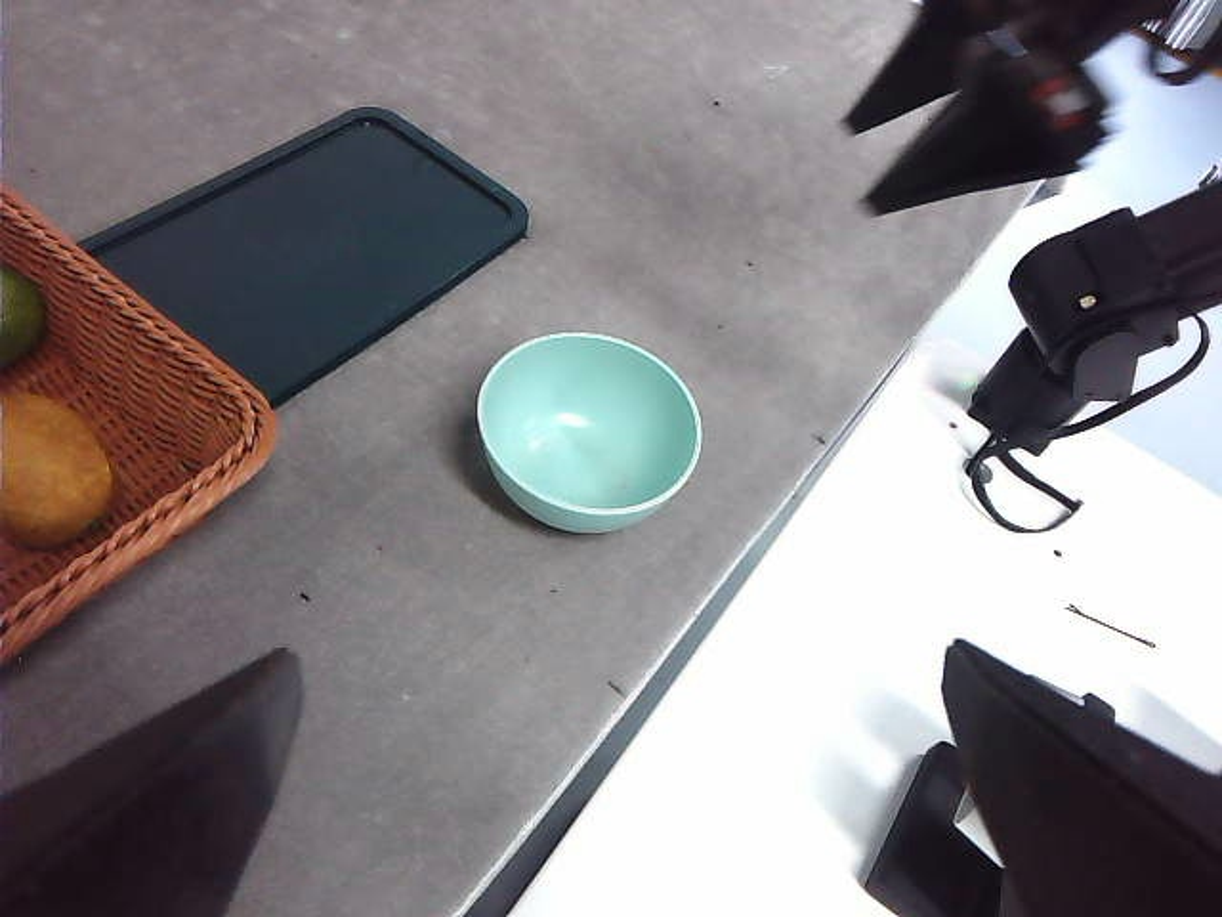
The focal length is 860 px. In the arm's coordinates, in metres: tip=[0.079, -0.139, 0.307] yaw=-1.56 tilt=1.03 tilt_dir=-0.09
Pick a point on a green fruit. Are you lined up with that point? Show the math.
Green fruit: at (18, 318)
Where the gripper would land if lowered vertically: below the image
Offset right in the image ≈ -0.265 m
Offset up in the image ≈ 0.267 m
Image right, in the arm's axes = (cos(yaw), sin(yaw)) = (cos(-1.56), sin(-1.56)) = (0.011, -1.000)
Image up, in the arm's axes = (-sin(yaw), cos(yaw)) = (1.000, 0.011)
Move = offset right × image right + offset up × image up = -0.265 × (0.011, -1.000) + 0.267 × (1.000, 0.011) = (0.264, 0.268) m
New position = tip + move = (0.079, -0.139) + (0.264, 0.268) = (0.343, 0.129) m
Distance to move = √(0.264² + 0.268²) = 0.376 m
Lined up (within 0.02 m)? 0.376 ≥ 0.02, so no
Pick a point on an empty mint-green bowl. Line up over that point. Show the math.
Empty mint-green bowl: at (587, 428)
Where the gripper would land if lowered vertically: below the image
Offset right in the image ≈ 0.022 m
Offset up in the image ≈ 0.283 m
Image right, in the arm's axes = (cos(yaw), sin(yaw)) = (cos(-1.56), sin(-1.56)) = (0.011, -1.000)
Image up, in the arm's axes = (-sin(yaw), cos(yaw)) = (1.000, 0.011)
Move = offset right × image right + offset up × image up = 0.022 × (0.011, -1.000) + 0.283 × (1.000, 0.011) = (0.283, -0.019) m
New position = tip + move = (0.079, -0.139) + (0.283, -0.019) = (0.362, -0.158) m
Distance to move = √(0.283² + (-0.019)²) = 0.284 m
Already lined up (within 0.02 m)? 0.284 ≥ 0.02, so no
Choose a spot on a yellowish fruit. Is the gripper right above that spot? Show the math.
Yellowish fruit: at (48, 469)
Where the gripper would land if lowered vertically: below the image
Offset right in the image ≈ -0.217 m
Offset up in the image ≈ 0.178 m
Image right, in the arm's axes = (cos(yaw), sin(yaw)) = (cos(-1.56), sin(-1.56)) = (0.011, -1.000)
Image up, in the arm's axes = (-sin(yaw), cos(yaw)) = (1.000, 0.011)
Move = offset right × image right + offset up × image up = -0.217 × (0.011, -1.000) + 0.178 × (1.000, 0.011) = (0.176, 0.219) m
New position = tip + move = (0.079, -0.139) + (0.176, 0.219) = (0.255, 0.080) m
Distance to move = √(0.176² + 0.219²) = 0.281 m
Lined up (within 0.02 m)? 0.281 ≥ 0.02, so no
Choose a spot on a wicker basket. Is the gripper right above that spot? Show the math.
Wicker basket: at (151, 383)
Where the gripper would land if lowered vertically: below the image
Offset right in the image ≈ -0.199 m
Offset up in the image ≈ 0.245 m
Image right, in the arm's axes = (cos(yaw), sin(yaw)) = (cos(-1.56), sin(-1.56)) = (0.011, -1.000)
Image up, in the arm's axes = (-sin(yaw), cos(yaw)) = (1.000, 0.011)
Move = offset right × image right + offset up × image up = -0.199 × (0.011, -1.000) + 0.245 × (1.000, 0.011) = (0.243, 0.202) m
New position = tip + move = (0.079, -0.139) + (0.243, 0.202) = (0.322, 0.063) m
Distance to move = √(0.243² + 0.202²) = 0.316 m
Lined up (within 0.02 m)? 0.316 ≥ 0.02, so no
